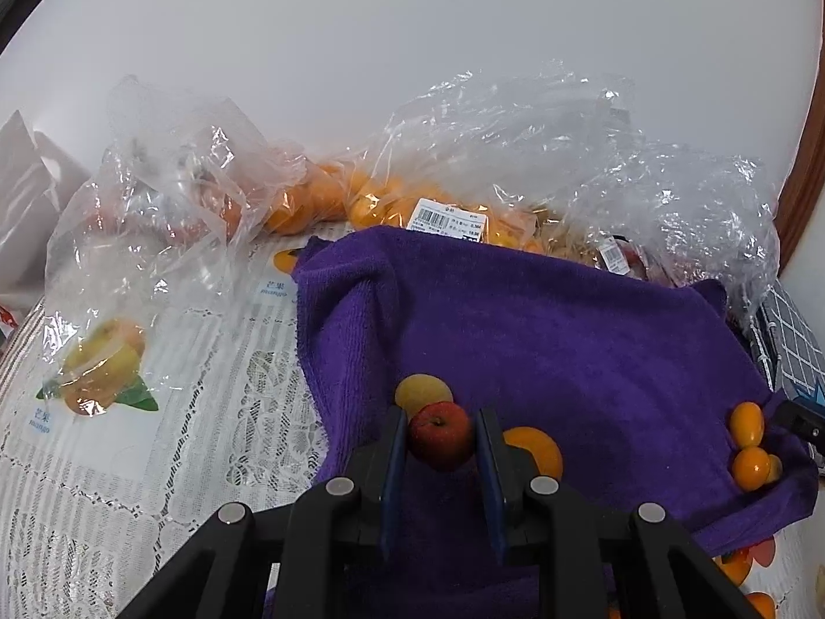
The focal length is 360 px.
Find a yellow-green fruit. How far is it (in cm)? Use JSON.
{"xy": [421, 393], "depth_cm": 14.8}
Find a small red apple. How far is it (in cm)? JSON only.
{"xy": [440, 434], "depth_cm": 10.9}
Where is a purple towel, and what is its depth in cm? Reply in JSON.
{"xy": [551, 347], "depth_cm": 22.4}
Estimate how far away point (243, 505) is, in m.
0.065
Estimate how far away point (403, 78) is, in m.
0.282
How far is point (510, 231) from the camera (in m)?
0.276
